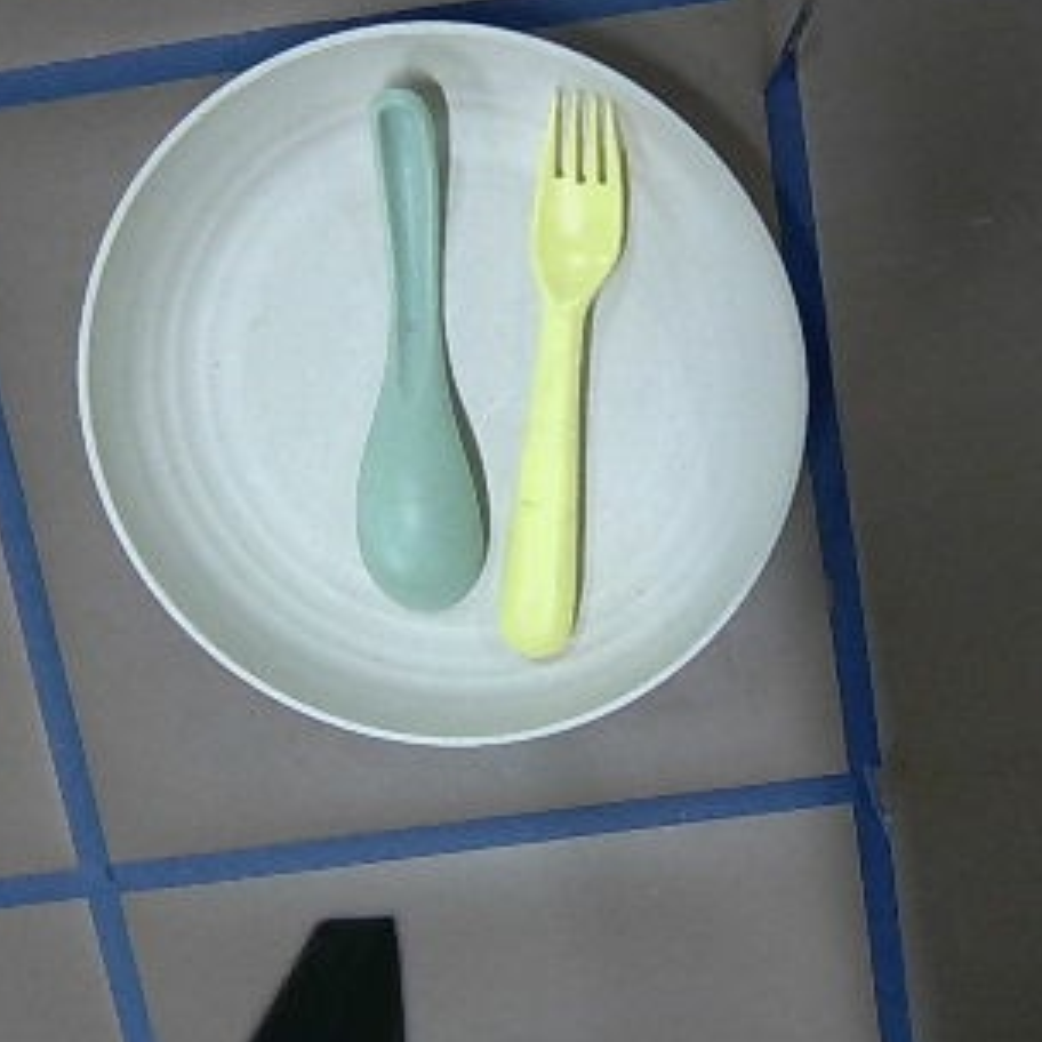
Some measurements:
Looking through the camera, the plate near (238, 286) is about 44.6 cm away.
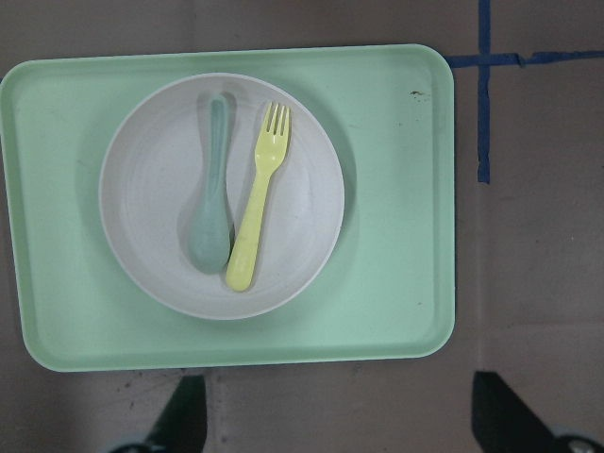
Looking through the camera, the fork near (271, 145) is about 36.3 cm away.
